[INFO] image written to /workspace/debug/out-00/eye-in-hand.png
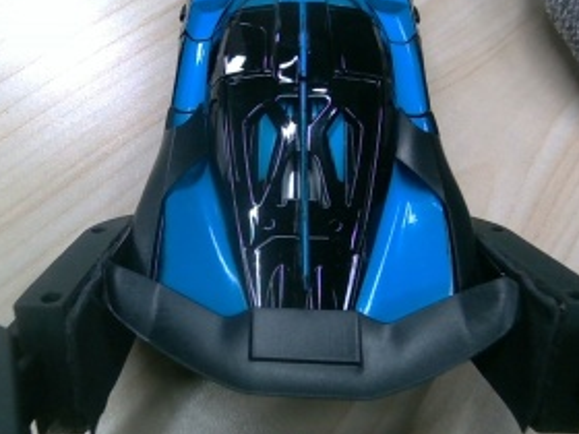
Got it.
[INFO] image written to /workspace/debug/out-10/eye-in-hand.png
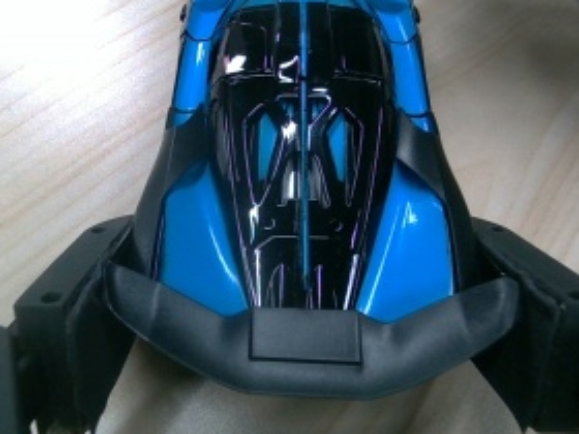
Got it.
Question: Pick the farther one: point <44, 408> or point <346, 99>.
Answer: point <346, 99>

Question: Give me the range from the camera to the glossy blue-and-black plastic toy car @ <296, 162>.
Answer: 0.078 meters

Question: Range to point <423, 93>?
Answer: 0.107 meters

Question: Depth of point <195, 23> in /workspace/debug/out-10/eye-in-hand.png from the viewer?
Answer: 0.115 meters

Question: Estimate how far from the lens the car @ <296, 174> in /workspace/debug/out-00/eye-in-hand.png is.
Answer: 0.077 meters

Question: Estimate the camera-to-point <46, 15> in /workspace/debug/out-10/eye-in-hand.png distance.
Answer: 0.155 meters

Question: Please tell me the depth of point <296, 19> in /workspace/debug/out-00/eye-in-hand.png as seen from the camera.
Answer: 0.091 meters

